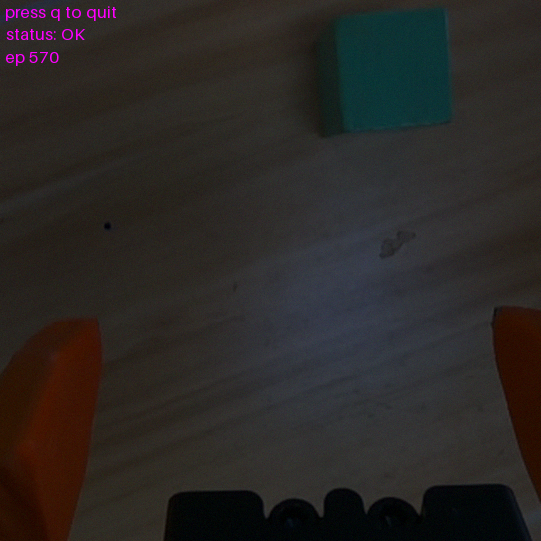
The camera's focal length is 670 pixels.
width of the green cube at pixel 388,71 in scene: 2.0 inches
